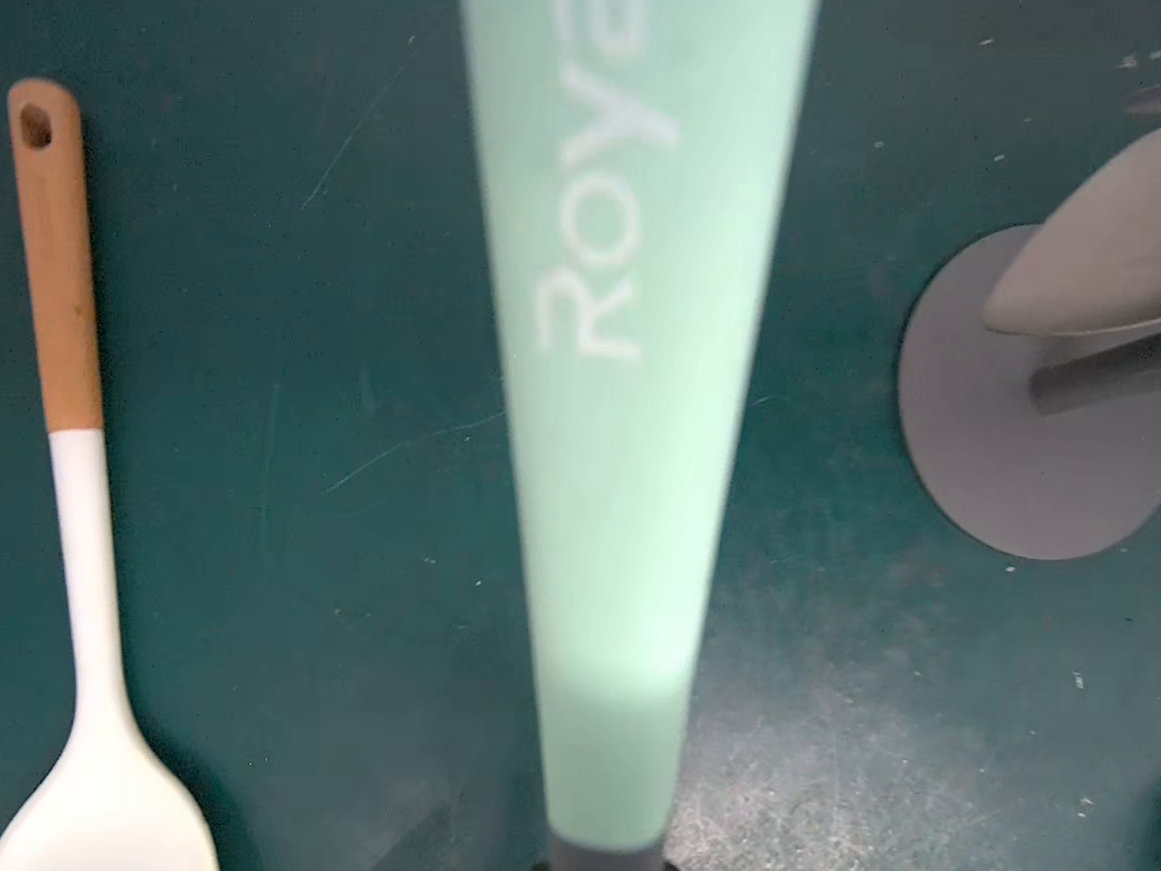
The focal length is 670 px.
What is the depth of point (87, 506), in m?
0.25
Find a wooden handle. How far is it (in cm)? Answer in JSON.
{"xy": [46, 125], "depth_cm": 25.7}
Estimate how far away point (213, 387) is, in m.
0.27
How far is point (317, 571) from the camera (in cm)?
27.0
